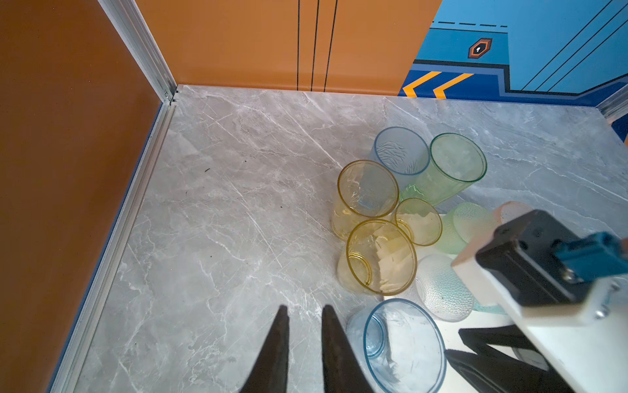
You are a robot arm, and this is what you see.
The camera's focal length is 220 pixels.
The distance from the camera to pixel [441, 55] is 51 cm.
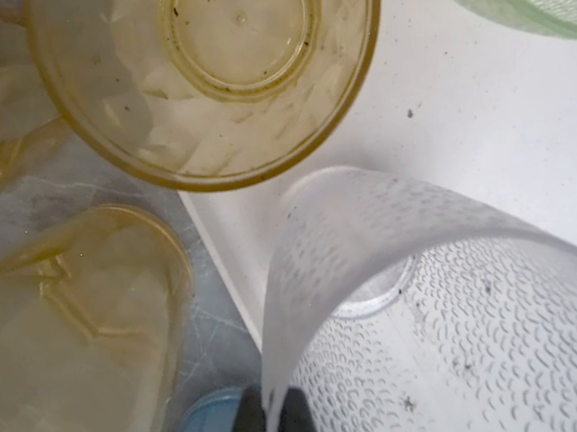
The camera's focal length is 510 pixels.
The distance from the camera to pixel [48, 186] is 20 cm.
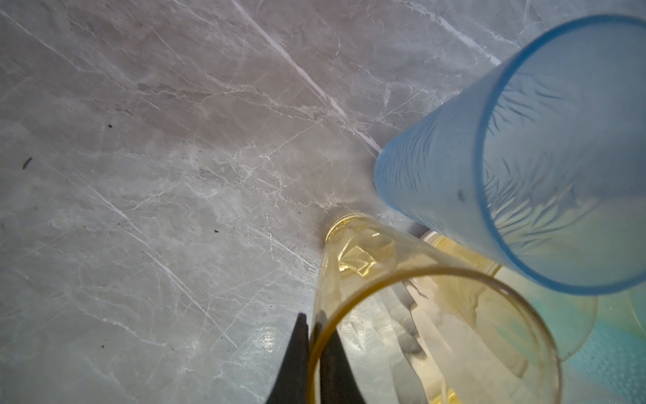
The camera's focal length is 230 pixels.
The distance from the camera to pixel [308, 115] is 21 cm.
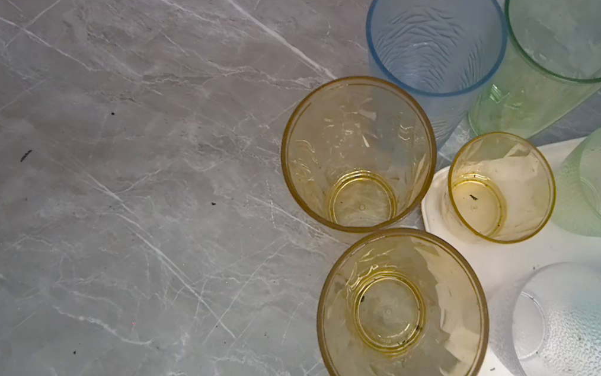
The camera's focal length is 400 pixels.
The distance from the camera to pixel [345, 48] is 39 cm.
